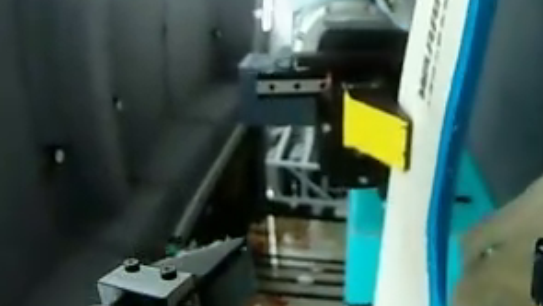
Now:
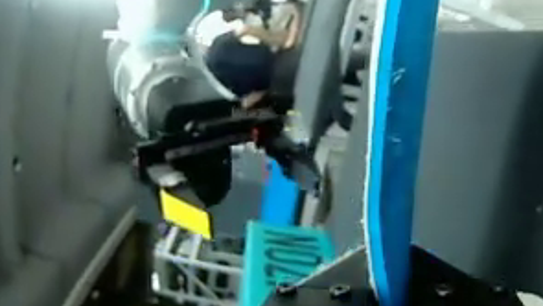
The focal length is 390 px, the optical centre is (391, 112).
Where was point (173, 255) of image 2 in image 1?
[285, 160]
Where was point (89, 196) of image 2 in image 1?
[195, 117]
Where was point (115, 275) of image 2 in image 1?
[228, 188]
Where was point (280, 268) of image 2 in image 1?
hidden
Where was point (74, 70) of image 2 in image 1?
[165, 2]
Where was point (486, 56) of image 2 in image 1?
out of view
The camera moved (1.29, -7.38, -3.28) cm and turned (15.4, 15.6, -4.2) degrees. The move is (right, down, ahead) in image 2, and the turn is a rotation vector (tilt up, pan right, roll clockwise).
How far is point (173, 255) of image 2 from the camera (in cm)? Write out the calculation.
Same point in image 1: (285, 160)
Lens distortion: too large to triangulate
Depth ≈ 364.9 cm
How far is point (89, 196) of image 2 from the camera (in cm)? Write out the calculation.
Same point in image 1: (195, 117)
Lens distortion: too large to triangulate
Depth ≈ 394.2 cm
